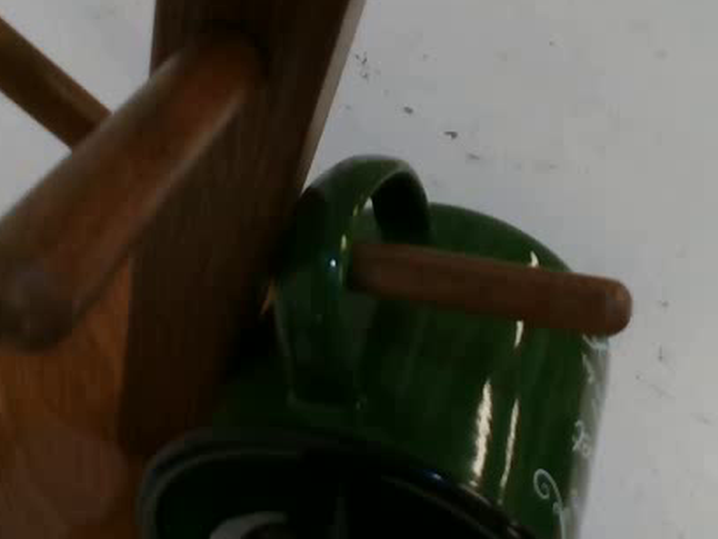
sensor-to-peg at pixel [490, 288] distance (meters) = 0.162
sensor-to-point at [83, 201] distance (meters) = 0.090
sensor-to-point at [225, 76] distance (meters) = 0.120
